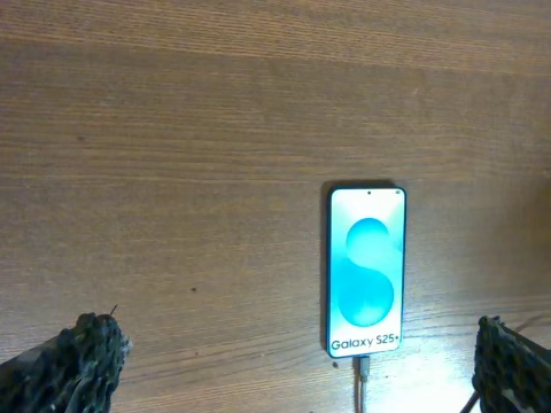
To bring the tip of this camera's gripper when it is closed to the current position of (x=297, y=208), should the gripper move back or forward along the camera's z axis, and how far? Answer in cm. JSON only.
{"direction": "forward", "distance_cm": 23.3}

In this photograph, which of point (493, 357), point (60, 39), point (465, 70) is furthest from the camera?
point (465, 70)

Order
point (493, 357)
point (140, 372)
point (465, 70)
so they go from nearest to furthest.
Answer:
1. point (493, 357)
2. point (140, 372)
3. point (465, 70)

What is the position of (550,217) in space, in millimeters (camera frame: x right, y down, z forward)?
(305, 12, 386)

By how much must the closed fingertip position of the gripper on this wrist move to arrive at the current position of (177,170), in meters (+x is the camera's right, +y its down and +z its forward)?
(-0.085, -0.063, 0.211)

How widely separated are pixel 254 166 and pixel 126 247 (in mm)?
120

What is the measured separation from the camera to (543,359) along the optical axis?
0.221ft

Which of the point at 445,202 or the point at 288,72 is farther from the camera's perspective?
the point at 445,202

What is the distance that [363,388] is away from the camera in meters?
0.357

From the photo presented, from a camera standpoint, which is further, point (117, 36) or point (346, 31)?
point (346, 31)

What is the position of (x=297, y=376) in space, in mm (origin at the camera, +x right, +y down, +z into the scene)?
(21, 157, 341)

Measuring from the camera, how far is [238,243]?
320 millimetres

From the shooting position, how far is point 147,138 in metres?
0.299

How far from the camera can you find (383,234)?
33.6 cm

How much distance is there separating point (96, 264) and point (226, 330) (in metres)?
0.117

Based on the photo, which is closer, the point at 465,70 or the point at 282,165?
the point at 282,165

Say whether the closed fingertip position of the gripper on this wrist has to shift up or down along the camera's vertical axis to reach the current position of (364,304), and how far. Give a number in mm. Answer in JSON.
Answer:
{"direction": "down", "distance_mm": 57}

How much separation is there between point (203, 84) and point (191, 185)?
3.21 inches

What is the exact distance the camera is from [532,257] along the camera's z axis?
38.6 cm

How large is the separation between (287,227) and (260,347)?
0.109 meters

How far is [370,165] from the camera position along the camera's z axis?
1.111 feet

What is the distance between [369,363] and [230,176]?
8.73 inches

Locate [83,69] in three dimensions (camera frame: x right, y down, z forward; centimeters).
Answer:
(-14.1, -10.2, 28.7)

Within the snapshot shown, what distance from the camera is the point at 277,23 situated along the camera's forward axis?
0.311m

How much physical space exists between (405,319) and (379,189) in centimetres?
13.5

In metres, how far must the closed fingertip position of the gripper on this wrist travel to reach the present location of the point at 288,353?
0.263

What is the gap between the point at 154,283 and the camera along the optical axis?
0.309 meters
